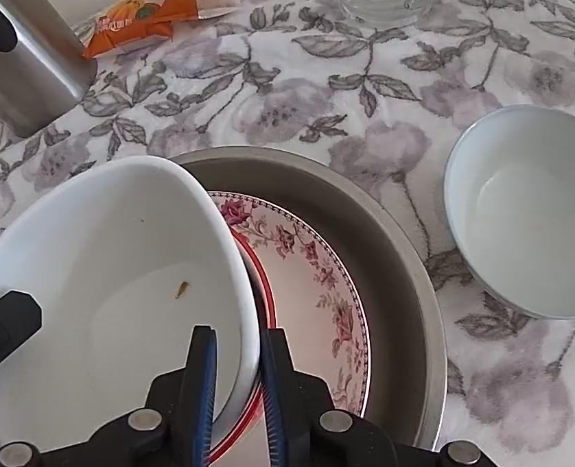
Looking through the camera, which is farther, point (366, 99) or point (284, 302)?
point (366, 99)

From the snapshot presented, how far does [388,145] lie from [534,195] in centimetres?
10.3

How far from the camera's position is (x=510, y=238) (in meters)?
0.211

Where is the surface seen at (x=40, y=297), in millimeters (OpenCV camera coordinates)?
(-101, 27, 151)

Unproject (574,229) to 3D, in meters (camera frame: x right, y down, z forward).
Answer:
(0.162, -0.002, 0.197)

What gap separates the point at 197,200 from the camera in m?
0.126

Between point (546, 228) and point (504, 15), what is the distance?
0.206m

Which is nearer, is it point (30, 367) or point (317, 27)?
point (30, 367)

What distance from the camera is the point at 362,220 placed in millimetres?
188

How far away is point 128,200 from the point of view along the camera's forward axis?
0.149 metres

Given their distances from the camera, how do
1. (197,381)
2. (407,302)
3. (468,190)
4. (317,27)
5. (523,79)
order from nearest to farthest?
(197,381) → (407,302) → (468,190) → (523,79) → (317,27)

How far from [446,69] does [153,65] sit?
0.251m

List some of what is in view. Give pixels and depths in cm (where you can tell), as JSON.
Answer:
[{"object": "white dish", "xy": [120, 287], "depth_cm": 16.7}, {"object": "red-rimmed plate", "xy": [272, 293]}, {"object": "floral plate", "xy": [326, 287], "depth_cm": 19.1}, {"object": "white bowl", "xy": [545, 219], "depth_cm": 20.5}, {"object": "metal basin", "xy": [394, 253], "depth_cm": 17.6}, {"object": "table", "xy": [566, 431], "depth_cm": 16.8}]

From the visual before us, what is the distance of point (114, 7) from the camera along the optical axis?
0.376 metres

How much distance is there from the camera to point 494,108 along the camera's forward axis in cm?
26.0

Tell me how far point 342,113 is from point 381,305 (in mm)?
163

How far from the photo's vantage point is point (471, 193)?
207 millimetres

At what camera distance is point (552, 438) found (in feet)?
0.554
